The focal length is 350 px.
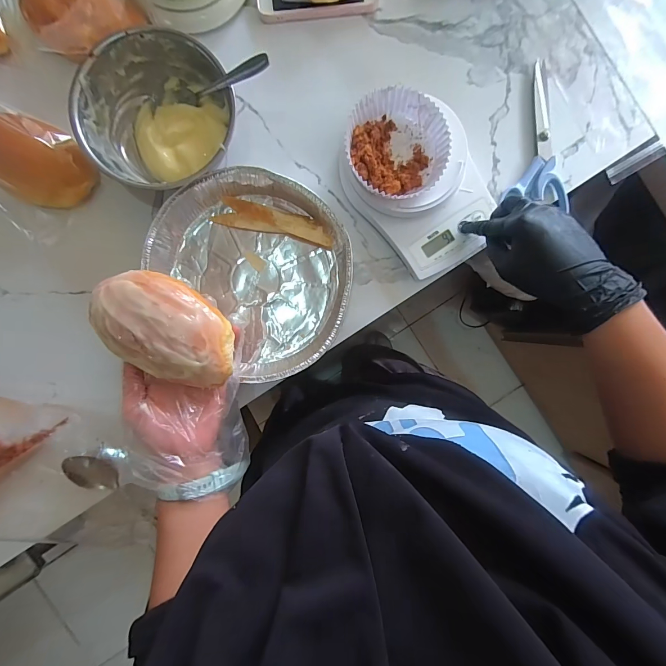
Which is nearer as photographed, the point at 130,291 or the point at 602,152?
the point at 130,291

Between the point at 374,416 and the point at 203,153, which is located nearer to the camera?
the point at 374,416

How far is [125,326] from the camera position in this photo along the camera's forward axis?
296 millimetres

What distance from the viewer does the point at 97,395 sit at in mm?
438

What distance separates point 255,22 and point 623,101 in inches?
17.33

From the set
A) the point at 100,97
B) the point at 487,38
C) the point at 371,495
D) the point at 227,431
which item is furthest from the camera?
the point at 487,38

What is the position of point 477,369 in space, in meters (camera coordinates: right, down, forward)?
(0.544, 0.138, 1.298)

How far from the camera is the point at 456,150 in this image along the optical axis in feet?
1.187

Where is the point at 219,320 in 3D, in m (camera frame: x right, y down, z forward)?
(-0.104, -0.011, 0.315)

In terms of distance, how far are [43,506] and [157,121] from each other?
45.4 centimetres

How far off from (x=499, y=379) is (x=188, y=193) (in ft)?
4.004

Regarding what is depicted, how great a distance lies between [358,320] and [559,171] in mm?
295

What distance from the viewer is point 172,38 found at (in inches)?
13.61

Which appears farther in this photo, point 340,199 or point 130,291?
point 340,199

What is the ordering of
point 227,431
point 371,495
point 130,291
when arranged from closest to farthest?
point 371,495 → point 130,291 → point 227,431

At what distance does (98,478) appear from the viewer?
1.278 feet

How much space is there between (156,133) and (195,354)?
261 millimetres

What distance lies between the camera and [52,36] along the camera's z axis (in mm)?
383

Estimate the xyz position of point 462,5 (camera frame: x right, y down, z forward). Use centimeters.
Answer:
(15.1, -38.2, 40.4)

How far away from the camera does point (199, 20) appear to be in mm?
380

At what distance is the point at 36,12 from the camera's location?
370 mm

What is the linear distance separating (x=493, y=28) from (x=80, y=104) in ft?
1.517

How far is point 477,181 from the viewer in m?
0.388
